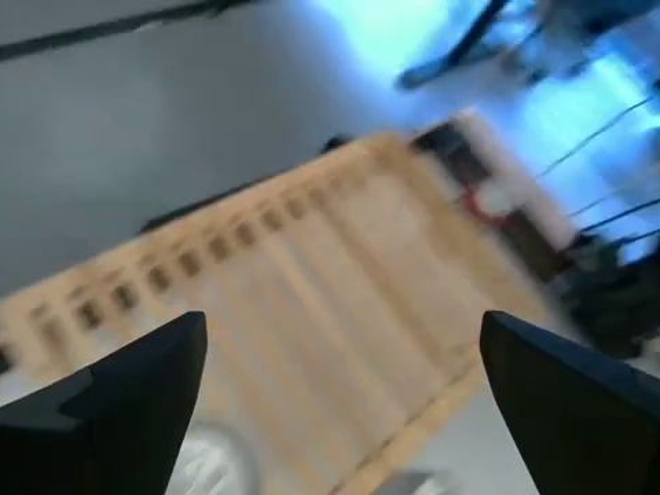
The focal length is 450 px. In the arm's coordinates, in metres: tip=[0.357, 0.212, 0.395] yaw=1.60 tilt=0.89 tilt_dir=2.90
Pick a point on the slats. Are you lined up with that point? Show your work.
Slats: pixel (308, 303)
Spot straight below the gripper: (207, 432)
Offset right in the image ≈ 0.072 m
Offset up in the image ≈ 0.102 m
Image right, in the arm's axes = (cos(yaw), sin(yaw)) = (cos(1.60), sin(1.60)) = (-0.029, 1.000)
Image up, in the arm's axes = (-sin(yaw), cos(yaw)) = (-1.000, -0.029)
Move = offset right · image right + offset up · image up = 0.072 · (-0.029, 1.000) + 0.102 · (-1.000, -0.029) = (-0.104, 0.069) m
Target = tip + move = (0.357, 0.212) + (-0.104, 0.069) = (0.253, 0.281) m
Distance to move = √((-0.104)² + 0.069²) = 0.125 m
Lined up (within 0.02 m)? 0.125 ≥ 0.02, so no
